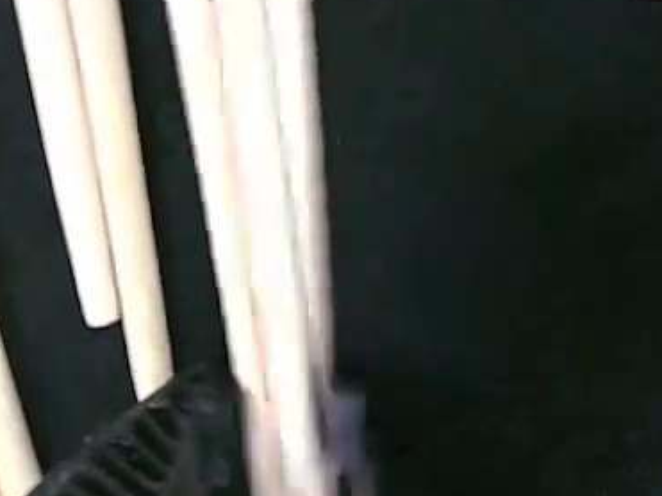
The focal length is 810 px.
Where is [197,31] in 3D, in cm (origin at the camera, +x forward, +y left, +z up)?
(10.9, 1.8, 2.9)

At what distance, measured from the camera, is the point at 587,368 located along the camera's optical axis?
0.140 m

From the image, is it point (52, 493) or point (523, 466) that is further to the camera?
point (523, 466)

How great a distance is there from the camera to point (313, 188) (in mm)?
118

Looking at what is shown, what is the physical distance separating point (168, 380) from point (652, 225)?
0.081m

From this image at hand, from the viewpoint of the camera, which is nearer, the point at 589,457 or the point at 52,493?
the point at 52,493

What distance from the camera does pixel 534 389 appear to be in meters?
0.139

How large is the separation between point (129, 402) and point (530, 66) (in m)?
0.079

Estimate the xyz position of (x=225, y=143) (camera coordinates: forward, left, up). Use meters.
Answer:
(0.114, 0.015, 0.015)

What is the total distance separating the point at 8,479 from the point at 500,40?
0.100 metres

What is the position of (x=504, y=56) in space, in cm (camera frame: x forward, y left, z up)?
(11.9, -2.5, 2.7)

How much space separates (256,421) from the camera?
124 millimetres

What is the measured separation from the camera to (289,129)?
0.115m

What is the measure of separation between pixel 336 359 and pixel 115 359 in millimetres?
35

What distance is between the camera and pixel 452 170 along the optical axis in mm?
123

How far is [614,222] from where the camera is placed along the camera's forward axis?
0.132 m

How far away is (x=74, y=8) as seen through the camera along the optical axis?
0.340 ft

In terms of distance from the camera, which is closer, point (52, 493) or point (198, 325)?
point (52, 493)

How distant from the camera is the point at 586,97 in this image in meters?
0.123

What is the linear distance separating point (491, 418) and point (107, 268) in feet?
0.226
